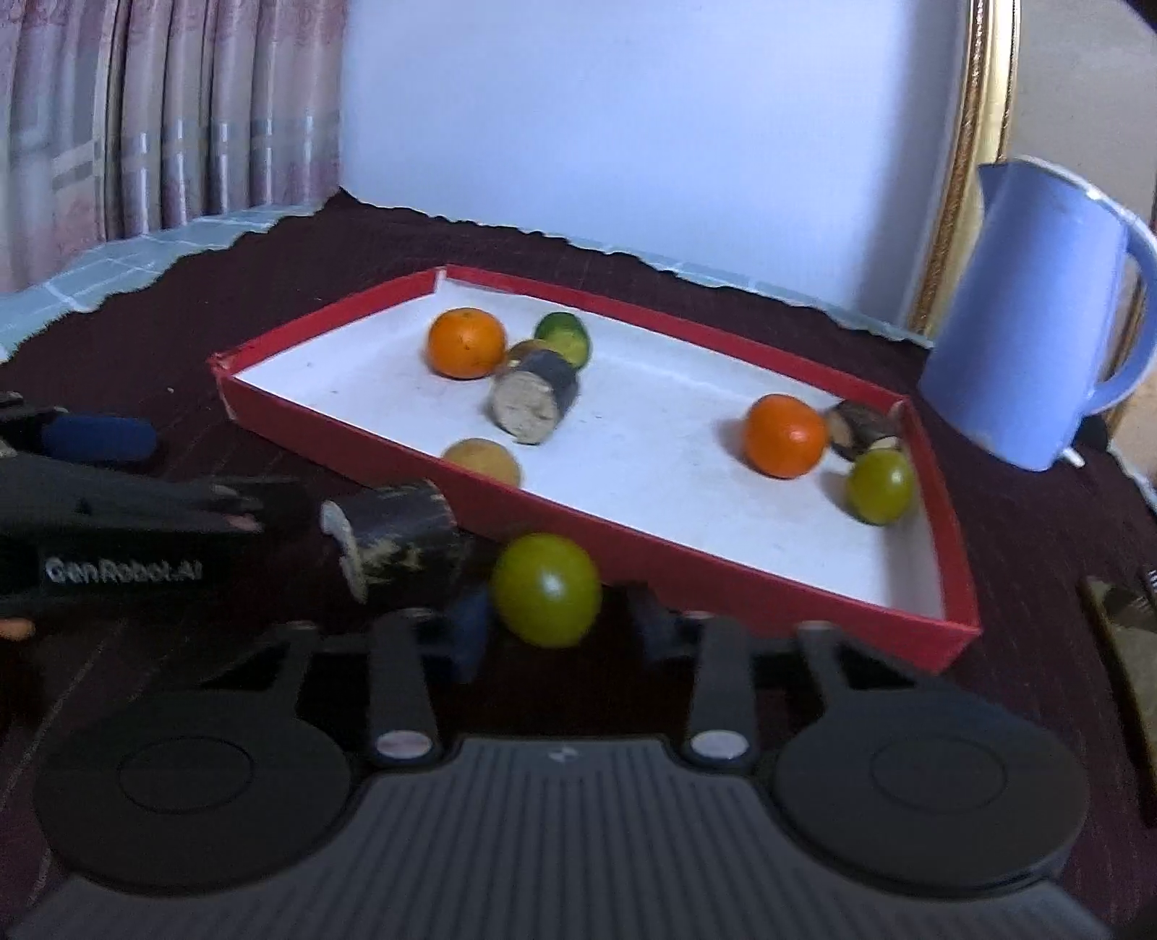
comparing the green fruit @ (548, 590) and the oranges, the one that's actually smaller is the green fruit.
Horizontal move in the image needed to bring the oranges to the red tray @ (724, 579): right.
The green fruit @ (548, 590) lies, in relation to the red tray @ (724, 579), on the left side of it in the image.
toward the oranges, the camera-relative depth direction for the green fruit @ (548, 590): farther
